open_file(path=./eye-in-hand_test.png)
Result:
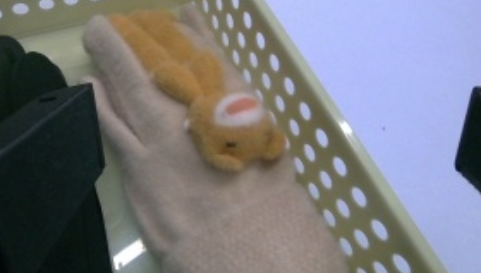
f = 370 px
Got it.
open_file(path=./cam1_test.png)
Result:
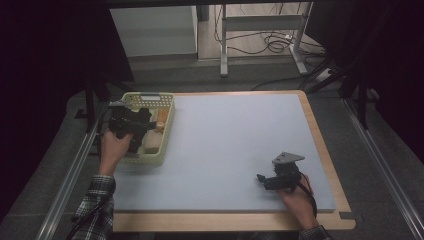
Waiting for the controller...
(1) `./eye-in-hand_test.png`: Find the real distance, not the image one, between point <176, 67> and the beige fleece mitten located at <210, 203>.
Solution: 0.074 m.
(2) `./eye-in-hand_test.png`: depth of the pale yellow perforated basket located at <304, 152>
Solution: 0.185 m.
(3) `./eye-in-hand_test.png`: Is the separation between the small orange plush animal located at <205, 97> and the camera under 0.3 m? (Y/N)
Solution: Y.
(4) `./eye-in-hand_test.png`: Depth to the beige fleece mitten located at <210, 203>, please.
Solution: 0.177 m.
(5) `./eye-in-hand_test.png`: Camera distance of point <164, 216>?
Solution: 0.179 m.
